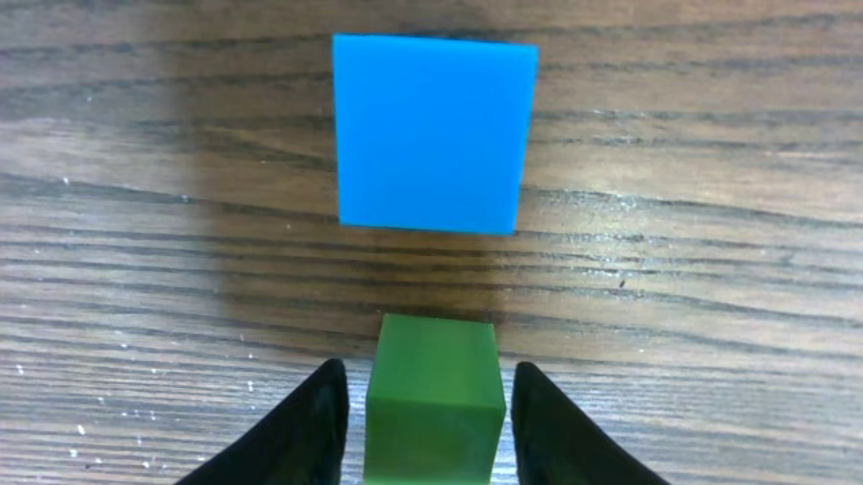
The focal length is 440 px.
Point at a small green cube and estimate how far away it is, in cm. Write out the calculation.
Location: (434, 396)
Edge pixels: (367, 398), (505, 404)
Size in pixels = √((505 - 367)² + (404 - 398)²) = 138 px
Physical size ≈ 2.5 cm
Depth = focal length × physical size / size in pixels = 440 × 2.5 / 138 = 8.0 cm
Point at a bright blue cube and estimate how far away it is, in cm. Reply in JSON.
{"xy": [430, 132], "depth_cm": 6.1}
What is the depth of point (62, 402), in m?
0.12
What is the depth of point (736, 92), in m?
0.08
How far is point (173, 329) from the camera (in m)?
0.11
